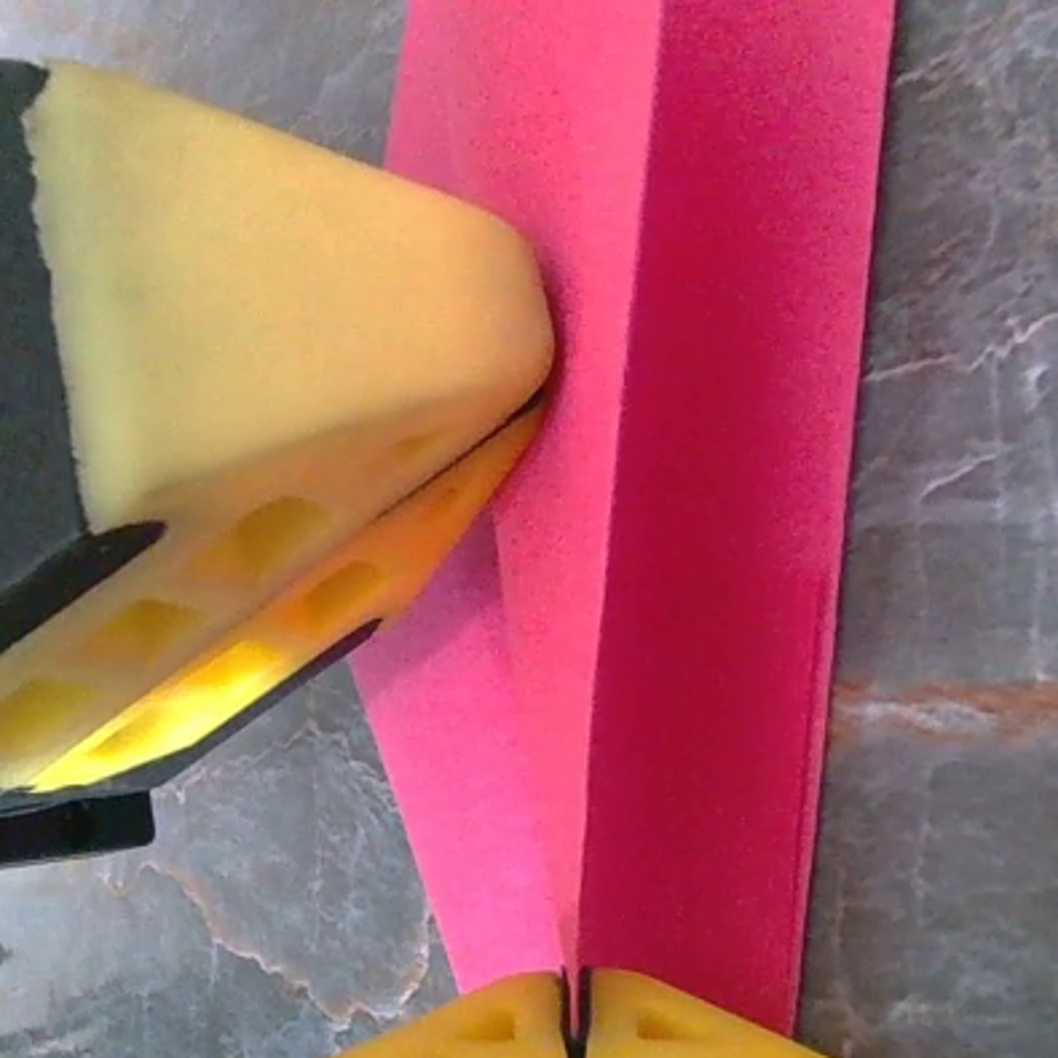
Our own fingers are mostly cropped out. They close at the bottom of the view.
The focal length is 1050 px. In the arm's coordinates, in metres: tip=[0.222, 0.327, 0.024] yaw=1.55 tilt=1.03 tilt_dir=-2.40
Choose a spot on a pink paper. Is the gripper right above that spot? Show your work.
Pink paper: at (595, 703)
Spot straight below the gripper: (666, 1017)
Offset right in the image ≈ 0.008 m (as if seen from straight overhead; perspective puts the point's pixel left of the landing spot)
Offset up in the image ≈ 0.028 m
Image right, in the arm's axes = (cos(yaw), sin(yaw)) = (cos(1.55), sin(1.55)) = (0.021, 1.000)
Image up, in the arm's axes = (-sin(yaw), cos(yaw)) = (-1.000, 0.021)
Move = offset right × image right + offset up × image up = 0.008 × (0.021, 1.000) + 0.028 × (-1.000, 0.021) = (-0.028, 0.009) m
New position = tip + move = (0.222, 0.327) + (-0.028, 0.009) = (0.194, 0.336) m
Distance to move = √((-0.028)² + 0.009²) = 0.029 m
Lined up (within 0.02 m)? 0.029 ≥ 0.02, so no
